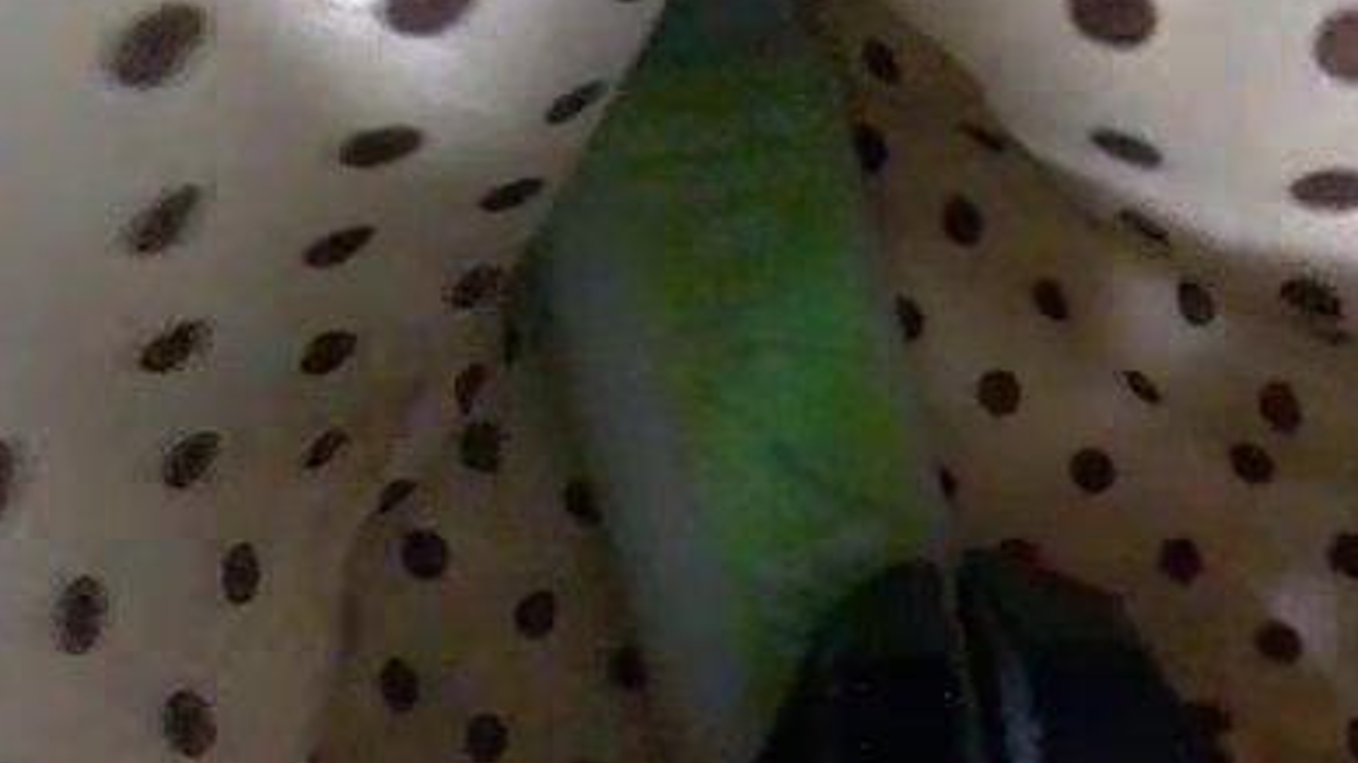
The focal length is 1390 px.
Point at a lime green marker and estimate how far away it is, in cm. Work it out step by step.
Position in the image: (733, 379)
Edges: (574, 437), (897, 346)
Size in pixels = sqrt((897 - 574)^2 + (437 - 346)^2) = 336 px
Physical size ≈ 2.4 cm
Depth = focal length * physical size / size in pixels = 1390 * 2.4 / 336 = 9.9 cm
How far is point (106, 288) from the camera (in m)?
0.068
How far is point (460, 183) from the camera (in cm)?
8.3
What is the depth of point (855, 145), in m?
0.098
